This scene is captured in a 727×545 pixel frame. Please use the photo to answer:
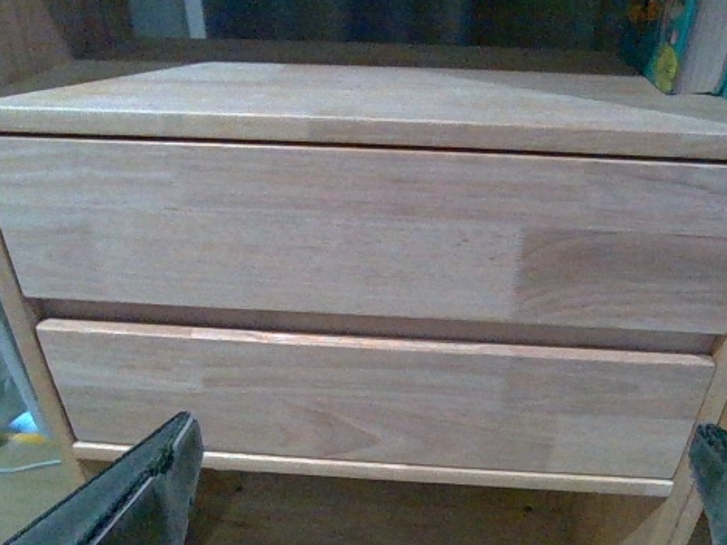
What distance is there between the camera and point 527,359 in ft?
1.557

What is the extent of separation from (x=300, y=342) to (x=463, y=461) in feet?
0.600

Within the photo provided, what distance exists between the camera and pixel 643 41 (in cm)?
53.9

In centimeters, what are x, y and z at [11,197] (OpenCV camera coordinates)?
(-25.5, -5.4, 46.1)

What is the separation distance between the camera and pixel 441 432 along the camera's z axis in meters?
0.521

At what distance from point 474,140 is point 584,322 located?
0.163 meters

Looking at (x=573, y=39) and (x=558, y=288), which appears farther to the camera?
(x=573, y=39)

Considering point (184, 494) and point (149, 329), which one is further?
point (149, 329)

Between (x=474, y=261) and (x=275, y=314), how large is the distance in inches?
6.36

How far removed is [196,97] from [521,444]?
379 mm

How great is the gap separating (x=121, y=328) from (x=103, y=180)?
0.131 m

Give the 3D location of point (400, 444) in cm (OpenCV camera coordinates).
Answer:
(3.2, 15.1, 53.4)

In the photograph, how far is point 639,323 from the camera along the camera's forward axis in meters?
0.450

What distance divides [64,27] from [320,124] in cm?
30.5

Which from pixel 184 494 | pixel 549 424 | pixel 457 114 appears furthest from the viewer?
pixel 549 424

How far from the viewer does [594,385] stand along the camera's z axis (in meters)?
0.481

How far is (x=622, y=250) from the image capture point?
42.3 cm

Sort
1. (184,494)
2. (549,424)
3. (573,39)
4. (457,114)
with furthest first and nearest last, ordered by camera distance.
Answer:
(573,39) > (549,424) > (457,114) > (184,494)

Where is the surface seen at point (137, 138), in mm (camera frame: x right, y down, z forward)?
(-153, -90, 433)

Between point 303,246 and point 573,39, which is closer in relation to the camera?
point 303,246

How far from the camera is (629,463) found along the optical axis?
0.518 metres

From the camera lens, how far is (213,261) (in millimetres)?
465

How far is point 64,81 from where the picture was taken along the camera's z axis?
1.647 ft
